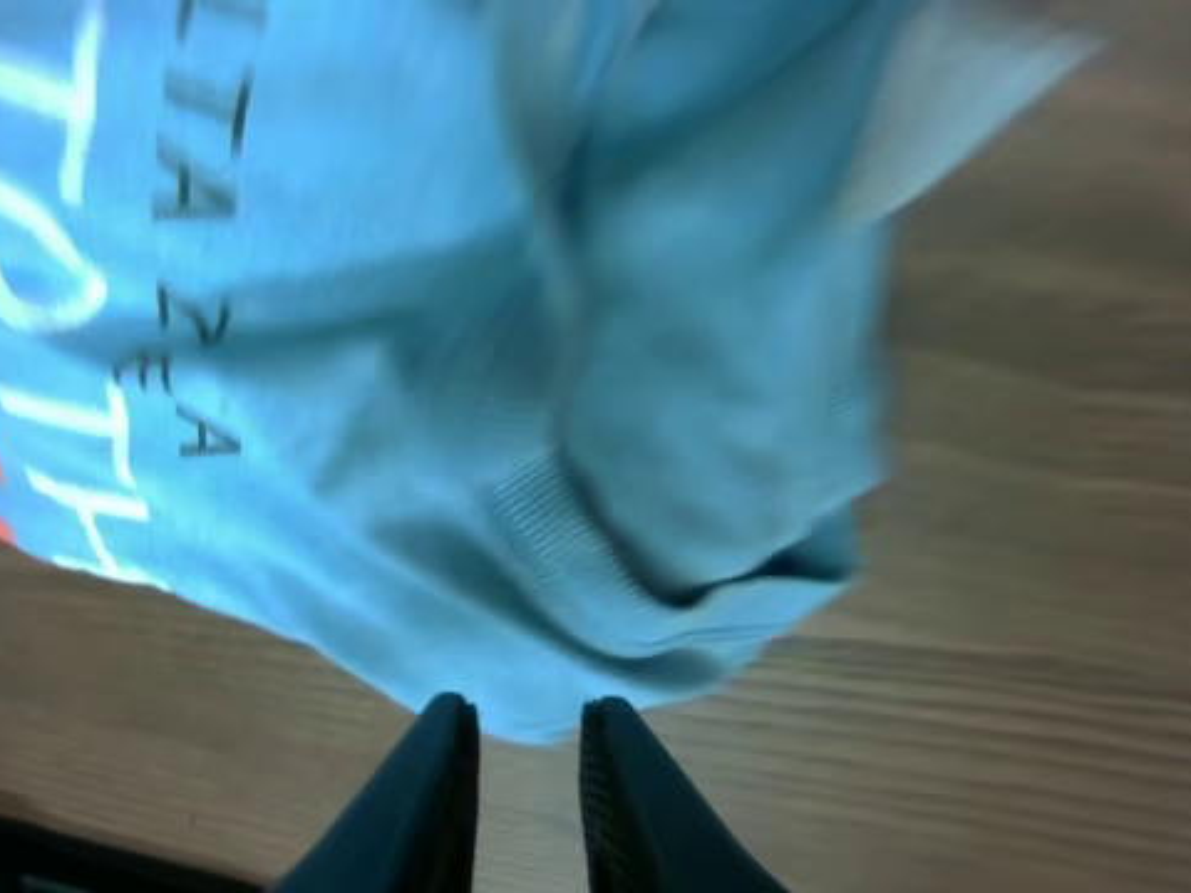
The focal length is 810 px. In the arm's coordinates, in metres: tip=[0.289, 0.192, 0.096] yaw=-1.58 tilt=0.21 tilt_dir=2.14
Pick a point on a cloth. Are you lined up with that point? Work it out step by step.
Cloth: at (547, 331)
Where the gripper would land: (604, 387)
Error right in the picture ≈ -0.013 m
Error up in the picture ≈ 0.012 m
Picture right, in the arm's axes = (cos(yaw), sin(yaw)) = (cos(-1.58), sin(-1.58)) = (-0.009, -1.000)
Picture up, in the arm's axes = (-sin(yaw), cos(yaw)) = (1.000, -0.009)
Move = error right × picture right + error up × picture up = -0.013 × (-0.009, -1.000) + 0.012 × (1.000, -0.009) = (0.012, 0.013) m
Target = tip + move = (0.289, 0.192) + (0.012, 0.013) = (0.301, 0.205) m
Length of the move = √(0.012² + 0.013²) = 0.018 m
Lined up (within 0.02 m)? 0.018 < 0.02, so yes
